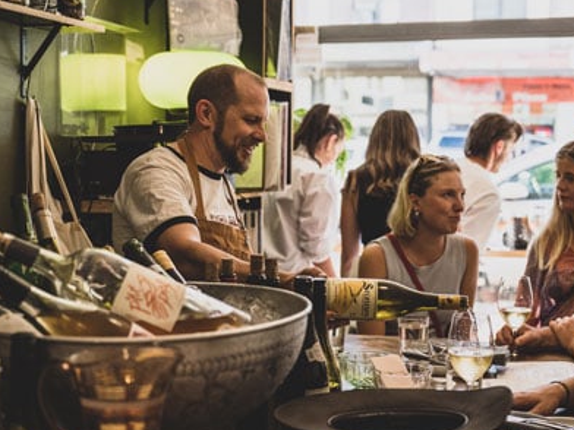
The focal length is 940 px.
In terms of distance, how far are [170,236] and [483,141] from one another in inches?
112

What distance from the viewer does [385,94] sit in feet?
25.5

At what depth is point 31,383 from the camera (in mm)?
1101

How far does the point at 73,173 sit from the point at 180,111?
0.72 m

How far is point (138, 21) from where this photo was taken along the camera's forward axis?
12.5 feet

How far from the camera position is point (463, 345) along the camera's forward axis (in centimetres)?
204

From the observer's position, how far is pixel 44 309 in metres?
1.25

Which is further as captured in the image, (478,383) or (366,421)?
(478,383)

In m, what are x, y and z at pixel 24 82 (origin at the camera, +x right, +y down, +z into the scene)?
(-0.83, -0.42, 3.02)

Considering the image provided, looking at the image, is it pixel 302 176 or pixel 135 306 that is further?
pixel 302 176

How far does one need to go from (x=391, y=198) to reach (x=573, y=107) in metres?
4.07

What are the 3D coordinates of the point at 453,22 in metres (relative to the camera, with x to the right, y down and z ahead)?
(1.12, -1.29, 6.27)

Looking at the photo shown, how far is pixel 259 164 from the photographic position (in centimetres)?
428

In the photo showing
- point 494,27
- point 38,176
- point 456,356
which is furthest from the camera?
point 494,27

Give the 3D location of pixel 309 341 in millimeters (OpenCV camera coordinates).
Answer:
(39, 218, 1626)

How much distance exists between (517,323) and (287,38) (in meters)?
2.17

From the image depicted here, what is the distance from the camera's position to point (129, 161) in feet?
10.5

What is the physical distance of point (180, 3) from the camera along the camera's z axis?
3497 mm

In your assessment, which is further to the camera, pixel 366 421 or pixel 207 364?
pixel 366 421

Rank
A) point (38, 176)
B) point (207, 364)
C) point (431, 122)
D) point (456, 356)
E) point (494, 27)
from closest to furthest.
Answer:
point (207, 364), point (456, 356), point (38, 176), point (494, 27), point (431, 122)

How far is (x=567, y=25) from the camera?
604 cm

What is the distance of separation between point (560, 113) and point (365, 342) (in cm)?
636

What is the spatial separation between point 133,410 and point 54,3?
7.97 feet
